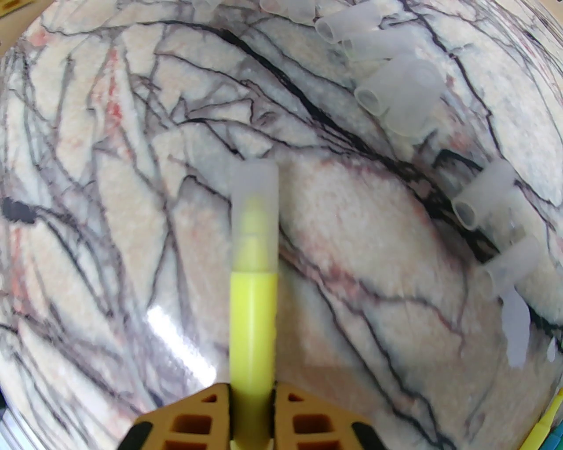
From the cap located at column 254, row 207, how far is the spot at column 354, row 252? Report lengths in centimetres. About 4.1 cm.
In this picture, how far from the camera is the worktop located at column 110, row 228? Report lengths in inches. About 4.8 in.
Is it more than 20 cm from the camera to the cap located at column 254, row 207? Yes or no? No.
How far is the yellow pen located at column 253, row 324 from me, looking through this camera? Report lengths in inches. About 3.4 in.
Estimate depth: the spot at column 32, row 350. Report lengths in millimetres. About 120 mm.
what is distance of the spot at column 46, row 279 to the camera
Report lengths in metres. About 0.125 m.
